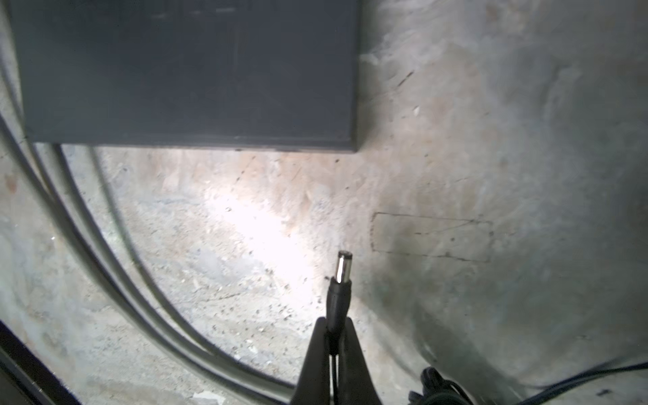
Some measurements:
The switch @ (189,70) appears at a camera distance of 3.7 in.
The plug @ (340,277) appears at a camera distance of 3.2 in.
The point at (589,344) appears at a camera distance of 4.1 in.
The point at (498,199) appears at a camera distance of 4.0 in.
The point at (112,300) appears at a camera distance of 5.8 in.
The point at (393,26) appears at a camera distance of 4.0 in.
